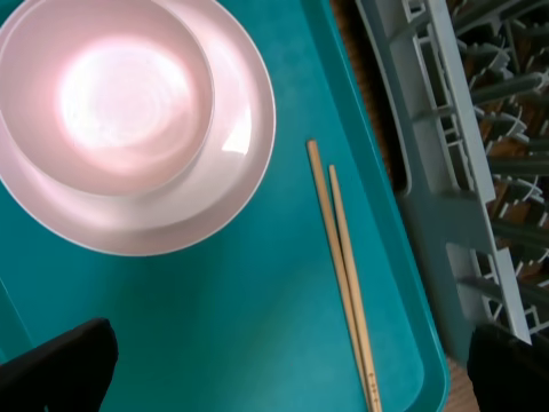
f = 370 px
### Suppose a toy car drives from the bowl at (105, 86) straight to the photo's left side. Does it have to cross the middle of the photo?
No

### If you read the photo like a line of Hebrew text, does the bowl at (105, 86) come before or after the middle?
After

